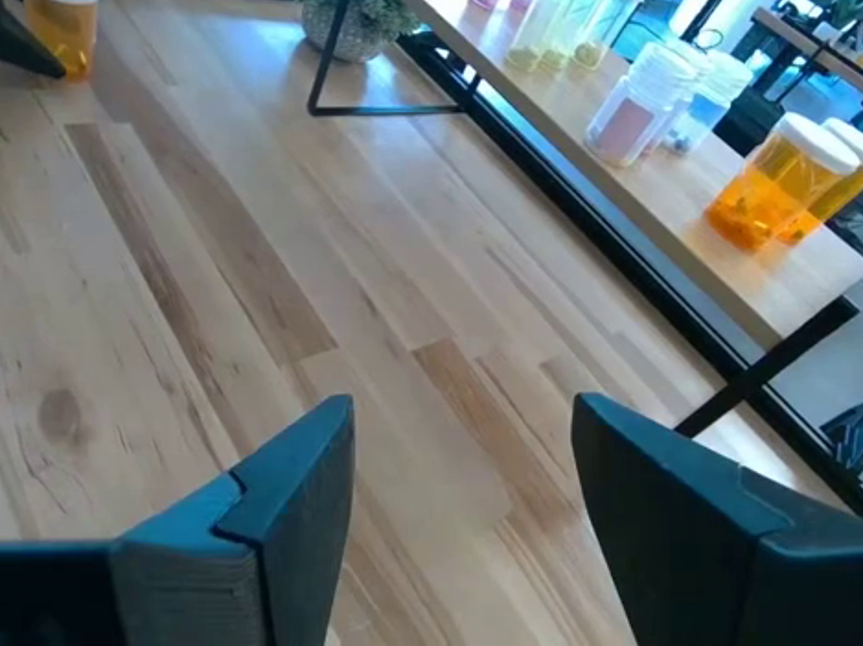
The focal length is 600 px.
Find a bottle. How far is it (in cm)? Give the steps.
Position in the image: (803, 159)
Endpoints: (749, 155), (803, 208)
Apparent span = sqrt((803 - 749)^2 + (208 - 155)^2) = 76 px
Physical span ≈ 4.2 cm
Depth = focal length * physical span / apparent span = 600 * 4.2 / 76 = 33.2 cm
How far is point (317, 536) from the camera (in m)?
0.08
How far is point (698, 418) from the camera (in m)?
0.33
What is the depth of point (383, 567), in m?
0.29
